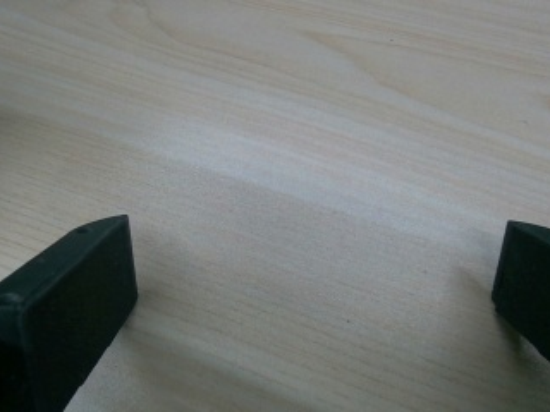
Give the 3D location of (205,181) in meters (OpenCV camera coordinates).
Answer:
(-0.028, -0.010, 0.151)

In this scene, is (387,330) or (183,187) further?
(183,187)

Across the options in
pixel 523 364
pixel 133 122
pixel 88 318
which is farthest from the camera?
pixel 133 122

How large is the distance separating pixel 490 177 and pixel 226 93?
0.119 m

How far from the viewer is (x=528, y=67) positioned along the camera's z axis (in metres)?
0.178

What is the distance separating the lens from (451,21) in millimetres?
195

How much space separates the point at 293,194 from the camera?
0.148m

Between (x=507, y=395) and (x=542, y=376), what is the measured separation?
0.013 metres

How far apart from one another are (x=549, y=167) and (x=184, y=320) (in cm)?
15.5

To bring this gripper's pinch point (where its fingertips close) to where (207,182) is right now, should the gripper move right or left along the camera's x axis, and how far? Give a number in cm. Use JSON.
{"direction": "left", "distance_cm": 3.7}

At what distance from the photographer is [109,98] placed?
173 millimetres

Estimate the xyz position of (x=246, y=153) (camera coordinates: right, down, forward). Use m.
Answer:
(-0.012, -0.022, 0.157)

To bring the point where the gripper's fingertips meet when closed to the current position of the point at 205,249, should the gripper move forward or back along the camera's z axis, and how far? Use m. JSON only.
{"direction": "forward", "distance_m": 0.026}

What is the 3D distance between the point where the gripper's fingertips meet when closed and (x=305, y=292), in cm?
2.9

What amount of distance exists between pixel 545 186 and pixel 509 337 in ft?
0.213

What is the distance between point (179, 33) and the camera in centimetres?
19.3

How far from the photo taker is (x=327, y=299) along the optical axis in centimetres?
12.8

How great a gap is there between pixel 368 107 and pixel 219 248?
92 mm

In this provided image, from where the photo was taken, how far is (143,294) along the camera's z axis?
0.131 metres

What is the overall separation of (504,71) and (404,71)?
48mm

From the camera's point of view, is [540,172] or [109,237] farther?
[540,172]

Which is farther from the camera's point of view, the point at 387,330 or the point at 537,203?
the point at 537,203

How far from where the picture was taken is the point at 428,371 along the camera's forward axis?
11.7cm

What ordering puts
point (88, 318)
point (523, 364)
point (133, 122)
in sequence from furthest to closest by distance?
point (133, 122), point (523, 364), point (88, 318)

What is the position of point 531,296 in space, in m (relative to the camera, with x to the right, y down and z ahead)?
(0.059, 0.021, 0.084)

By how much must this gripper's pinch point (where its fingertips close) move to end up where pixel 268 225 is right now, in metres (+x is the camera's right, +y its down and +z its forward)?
(-0.012, 0.001, 0.029)

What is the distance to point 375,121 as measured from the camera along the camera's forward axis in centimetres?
16.4
